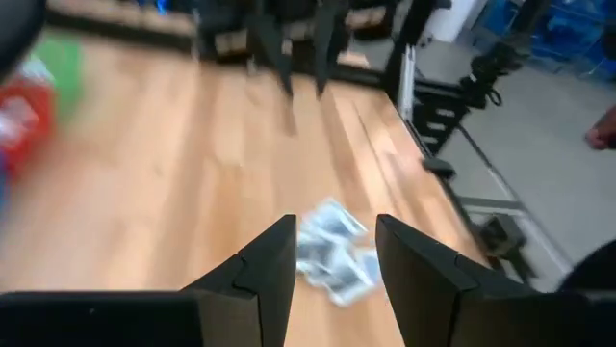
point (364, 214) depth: 42 cm
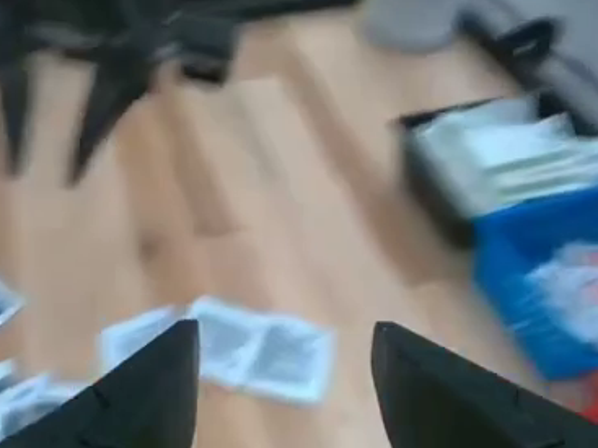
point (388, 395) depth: 10 cm
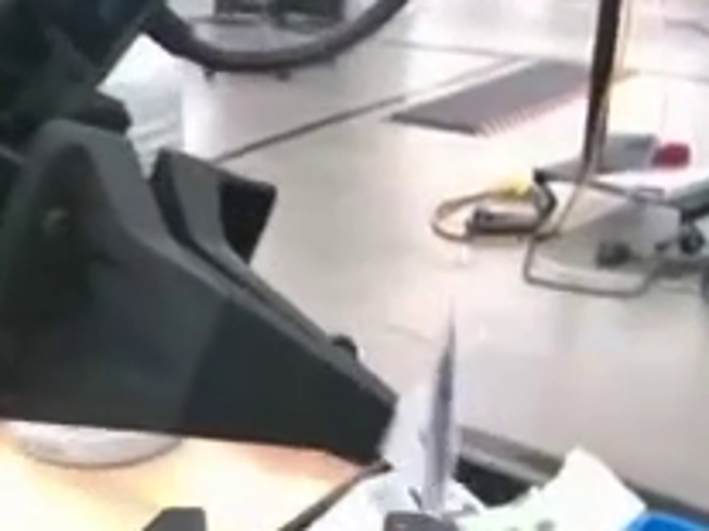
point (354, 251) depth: 343 cm
